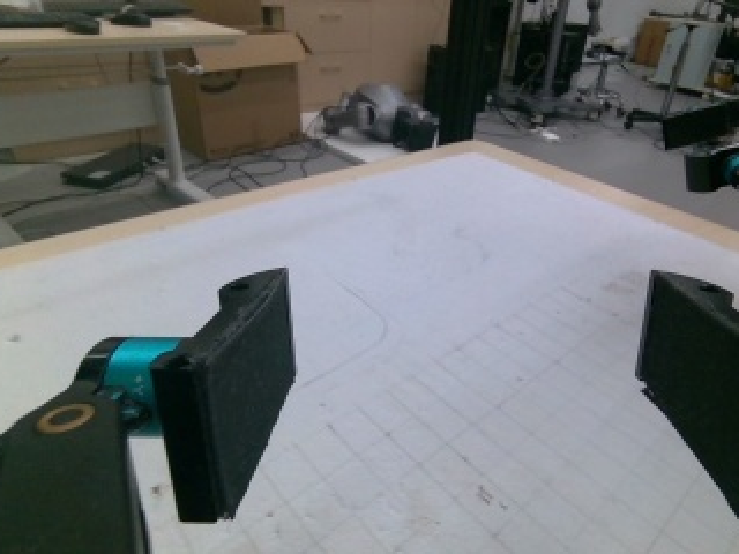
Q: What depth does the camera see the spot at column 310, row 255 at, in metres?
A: 0.407 metres.
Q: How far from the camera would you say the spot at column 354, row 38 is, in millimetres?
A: 2842 millimetres.
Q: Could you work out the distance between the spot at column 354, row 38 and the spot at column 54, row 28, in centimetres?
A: 184.7 centimetres.
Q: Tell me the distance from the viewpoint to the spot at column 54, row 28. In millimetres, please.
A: 1299 millimetres.
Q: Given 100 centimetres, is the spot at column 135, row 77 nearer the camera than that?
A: No.
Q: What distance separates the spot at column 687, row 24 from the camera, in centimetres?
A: 324.7 centimetres.
